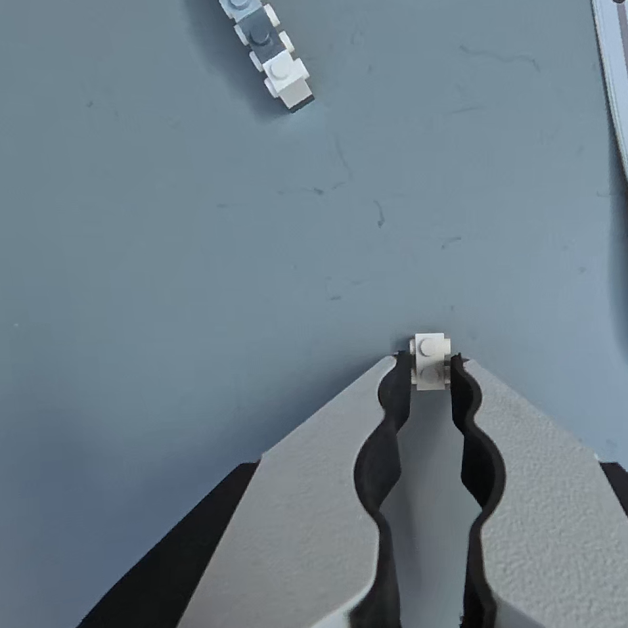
Of the grey table located at (81,253) and the small white brick located at (431,360), the camera is farther from the grey table.
From the viewpoint of this photo, the surface at (238,272) is 174 mm away.
From the look of it, the surface at (466,307) is 153 mm from the camera.
From where the picture was taken, the surface at (440,87) is about 161 mm away.
Measured point to point, the grey table located at (81,253) and the small white brick located at (431,360) are 112 mm apart.
